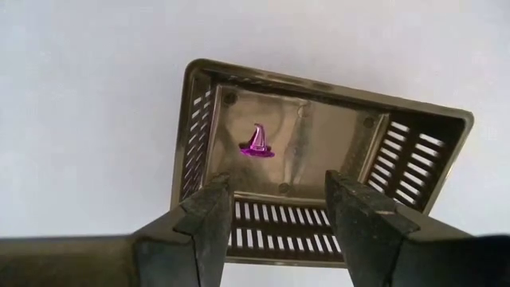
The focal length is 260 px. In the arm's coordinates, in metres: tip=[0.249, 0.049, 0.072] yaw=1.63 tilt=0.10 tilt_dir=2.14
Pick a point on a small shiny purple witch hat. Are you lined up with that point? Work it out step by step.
Small shiny purple witch hat: pixel (256, 148)
Going straight down, the gripper lands at: (261, 139)
Error right in the picture ≈ -0.004 m
Error up in the picture ≈ -0.006 m
Picture right, in the arm's axes = (cos(yaw), sin(yaw)) = (cos(1.63), sin(1.63)) = (-0.059, 0.998)
Picture up, in the arm's axes = (-sin(yaw), cos(yaw)) = (-0.998, -0.059)
Move = error right × picture right + error up × picture up = -0.004 × (-0.059, 0.998) + (-0.006) × (-0.998, -0.059) = (0.006, -0.004) m
New position = tip + move = (0.249, 0.049) + (0.006, -0.004) = (0.255, 0.045) m
Length of the move = √(0.006² + (-0.004)²) = 0.007 m
Lined up (within 0.02 m)? 0.007 < 0.02, so yes
